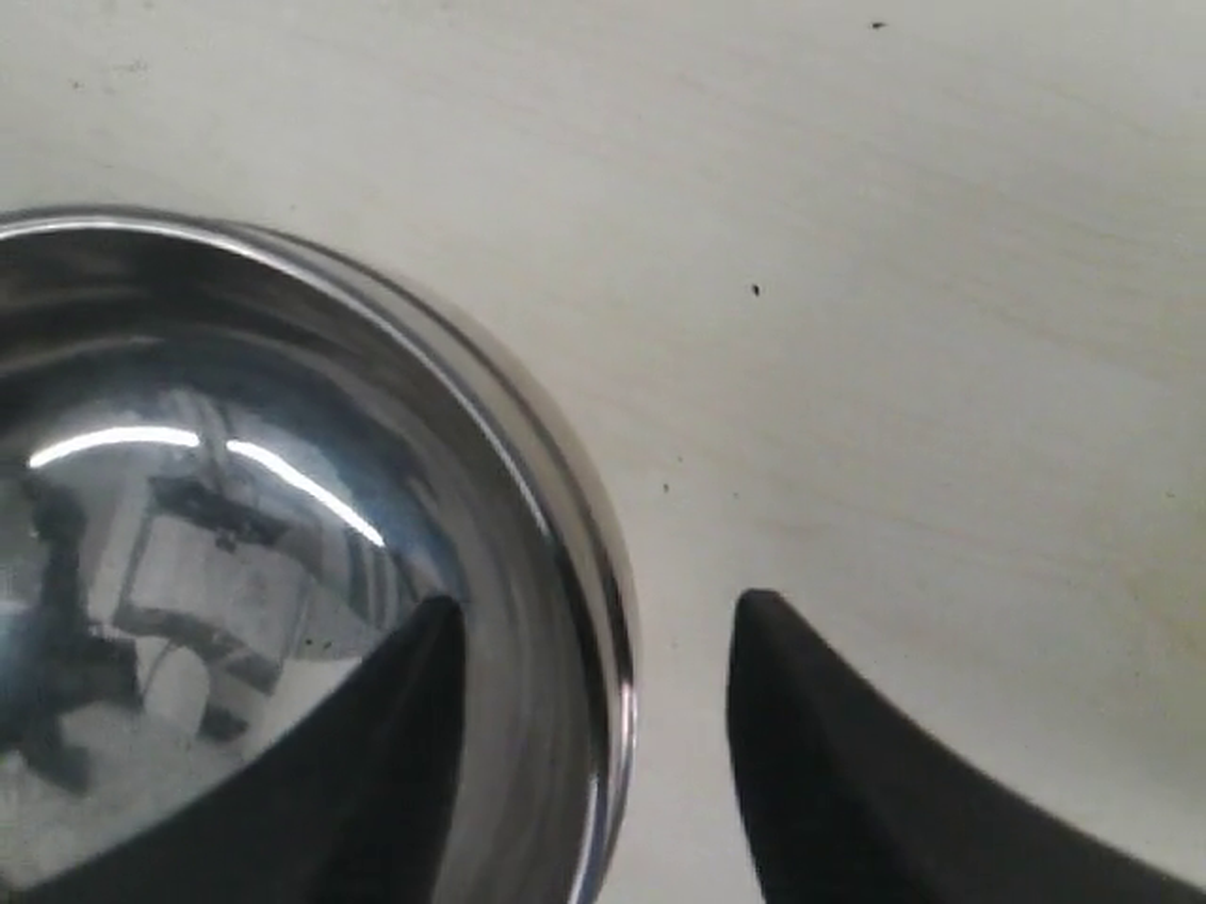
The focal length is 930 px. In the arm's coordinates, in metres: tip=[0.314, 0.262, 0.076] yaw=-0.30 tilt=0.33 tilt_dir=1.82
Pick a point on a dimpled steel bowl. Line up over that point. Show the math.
Dimpled steel bowl: at (260, 451)
Where the gripper would land: (657, 531)
Offset right in the picture ≈ -0.072 m
Offset up in the picture ≈ 0.019 m
Picture right, in the arm's axes = (cos(yaw), sin(yaw)) = (cos(-0.30), sin(-0.30)) = (0.955, -0.296)
Picture up, in the arm's axes = (-sin(yaw), cos(yaw)) = (0.296, 0.955)
Move = offset right × picture right + offset up × picture up = -0.072 × (0.955, -0.296) + 0.019 × (0.296, 0.955) = (-0.063, 0.039) m
Goal = tip + move = (0.314, 0.262) + (-0.063, 0.039) = (0.251, 0.301) m
Distance to move = √((-0.063)² + 0.039²) = 0.074 m
Already lined up (within 0.02 m)? 0.074 ≥ 0.02, so no
